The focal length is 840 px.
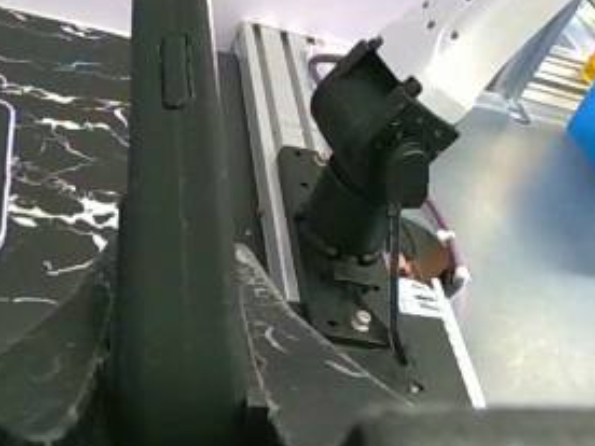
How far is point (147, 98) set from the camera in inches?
4.25

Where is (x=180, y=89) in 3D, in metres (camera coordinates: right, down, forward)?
(-0.015, -0.017, 0.107)

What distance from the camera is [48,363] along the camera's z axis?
0.088m

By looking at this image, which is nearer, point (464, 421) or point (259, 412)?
point (464, 421)

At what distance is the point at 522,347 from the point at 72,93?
39.5 centimetres

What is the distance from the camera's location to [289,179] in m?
0.663

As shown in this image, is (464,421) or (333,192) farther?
(333,192)

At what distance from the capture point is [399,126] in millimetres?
524

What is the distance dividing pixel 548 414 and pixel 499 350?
0.607 meters

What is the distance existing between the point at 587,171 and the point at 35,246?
0.577 m

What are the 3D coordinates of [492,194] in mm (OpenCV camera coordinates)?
(172, -27, 776)

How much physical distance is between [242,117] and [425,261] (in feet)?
0.682

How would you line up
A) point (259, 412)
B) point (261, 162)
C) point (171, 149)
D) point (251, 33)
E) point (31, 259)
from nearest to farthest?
point (259, 412) → point (171, 149) → point (31, 259) → point (261, 162) → point (251, 33)

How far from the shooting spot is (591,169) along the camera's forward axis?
879 millimetres

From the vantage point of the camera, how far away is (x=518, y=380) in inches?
23.85

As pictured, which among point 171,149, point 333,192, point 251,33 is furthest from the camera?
point 251,33

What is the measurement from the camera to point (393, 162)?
529 millimetres

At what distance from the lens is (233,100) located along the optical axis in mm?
765

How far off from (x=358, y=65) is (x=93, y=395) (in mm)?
488

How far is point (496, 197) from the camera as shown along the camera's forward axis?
2.546 ft

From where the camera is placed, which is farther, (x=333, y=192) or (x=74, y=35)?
(x=74, y=35)

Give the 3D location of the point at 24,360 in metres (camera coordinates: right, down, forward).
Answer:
(-0.029, 0.015, 0.089)

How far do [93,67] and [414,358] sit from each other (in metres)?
0.357
